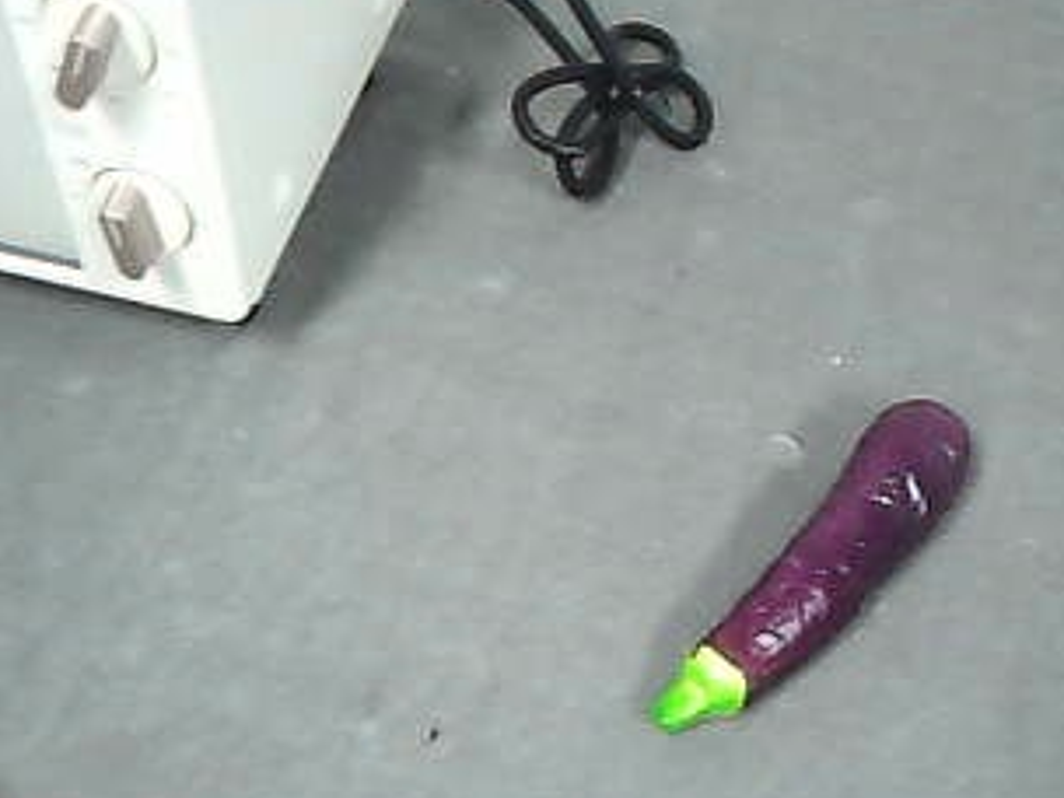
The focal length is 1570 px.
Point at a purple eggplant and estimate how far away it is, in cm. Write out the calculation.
Position in the image: (827, 561)
Endpoints: (782, 549), (859, 610)
Apparent size = √((859 - 782)² + (610 - 549)²) = 98 px
Real size ≈ 3.5 cm
Depth = focal length × real size / apparent size = 1570 × 3.5 / 98 = 56.1 cm
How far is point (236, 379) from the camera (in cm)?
61.8
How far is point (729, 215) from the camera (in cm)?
68.6
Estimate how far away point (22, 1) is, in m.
0.488
